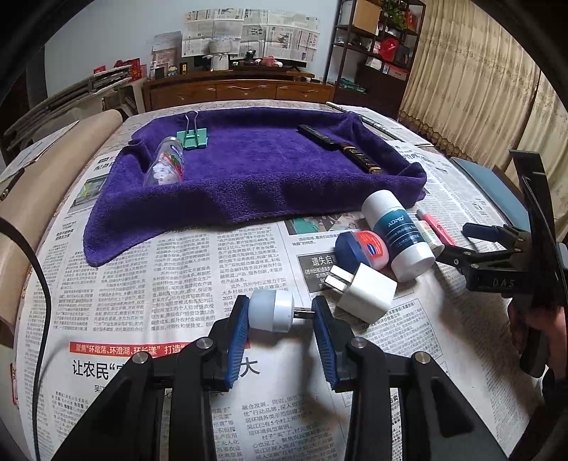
The z-distance from the camera to the surface at x=193, y=134 is 24 centimeters.
Relative to the camera, the surface at x=264, y=156 sits at a depth of 24 centimeters.
The distance separating the surface at x=119, y=282 and the surface at x=137, y=99 is roughly 205 centimeters.
The surface at x=137, y=99 has a depth from the camera of 126 centimeters.
Of the surface at x=119, y=282 and the surface at x=392, y=130, the camera is closer to the surface at x=119, y=282.
The estimated depth of the surface at x=253, y=190 from the camera is 16 centimeters.
The estimated depth of the surface at x=407, y=104 from the camera is 198 centimeters.
Between the surface at x=193, y=134 and the surface at x=392, y=130, the distance is 46 centimeters.
